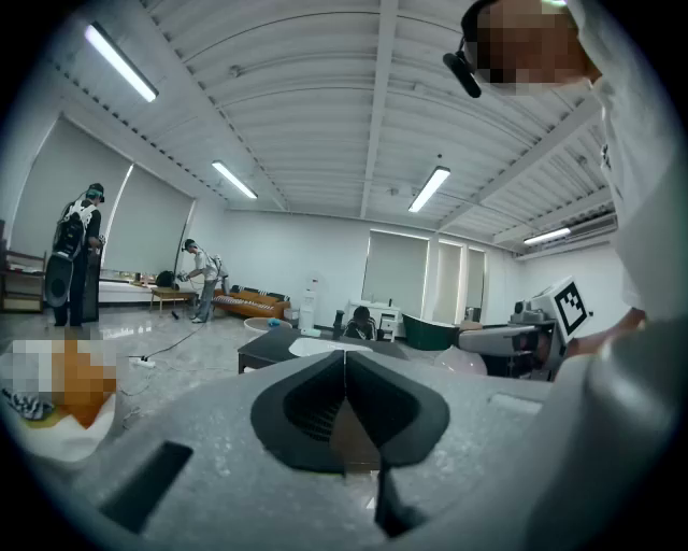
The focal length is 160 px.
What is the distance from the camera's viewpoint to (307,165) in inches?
91.96

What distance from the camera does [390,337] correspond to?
10.161ft

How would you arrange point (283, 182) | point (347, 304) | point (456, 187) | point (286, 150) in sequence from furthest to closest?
point (347, 304) → point (283, 182) → point (456, 187) → point (286, 150)

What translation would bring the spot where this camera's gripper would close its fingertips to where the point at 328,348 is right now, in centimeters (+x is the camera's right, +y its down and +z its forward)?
(-10.7, 39.0, 77.8)

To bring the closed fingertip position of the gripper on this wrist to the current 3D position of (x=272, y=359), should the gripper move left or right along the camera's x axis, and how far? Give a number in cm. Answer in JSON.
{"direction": "left", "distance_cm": 30.1}

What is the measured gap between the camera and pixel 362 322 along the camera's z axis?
7.474 ft

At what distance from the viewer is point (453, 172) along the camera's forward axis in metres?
1.910

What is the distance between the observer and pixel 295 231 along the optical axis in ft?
12.918

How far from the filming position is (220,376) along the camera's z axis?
4.035ft

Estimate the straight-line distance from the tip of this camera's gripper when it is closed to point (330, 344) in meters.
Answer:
0.917

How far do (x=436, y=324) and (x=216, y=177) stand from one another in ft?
18.458

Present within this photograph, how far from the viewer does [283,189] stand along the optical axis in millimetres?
3169

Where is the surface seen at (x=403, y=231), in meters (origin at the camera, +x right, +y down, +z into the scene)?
(1.464, -1.004, 3.895)

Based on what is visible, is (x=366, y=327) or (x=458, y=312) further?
(x=458, y=312)

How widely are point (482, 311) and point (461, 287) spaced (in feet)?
3.350

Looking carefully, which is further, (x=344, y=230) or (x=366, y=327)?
(x=344, y=230)

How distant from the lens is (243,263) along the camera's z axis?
3904 mm

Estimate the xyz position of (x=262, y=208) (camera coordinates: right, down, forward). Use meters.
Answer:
(-2.178, -1.679, 3.863)

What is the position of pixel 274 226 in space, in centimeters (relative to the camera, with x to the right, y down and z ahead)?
(-184.9, -118.5, 397.2)

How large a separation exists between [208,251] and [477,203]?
6168 millimetres

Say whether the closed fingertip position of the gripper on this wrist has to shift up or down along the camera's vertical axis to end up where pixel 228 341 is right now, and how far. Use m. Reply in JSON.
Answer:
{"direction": "down", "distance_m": 1.007}

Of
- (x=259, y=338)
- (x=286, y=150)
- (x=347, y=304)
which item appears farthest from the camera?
(x=347, y=304)

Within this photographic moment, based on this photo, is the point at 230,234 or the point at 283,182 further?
the point at 230,234

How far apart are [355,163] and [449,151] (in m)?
1.328

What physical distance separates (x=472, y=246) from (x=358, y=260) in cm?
323.7

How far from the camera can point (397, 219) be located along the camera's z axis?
3637 millimetres

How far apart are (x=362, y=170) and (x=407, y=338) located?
11.293 feet
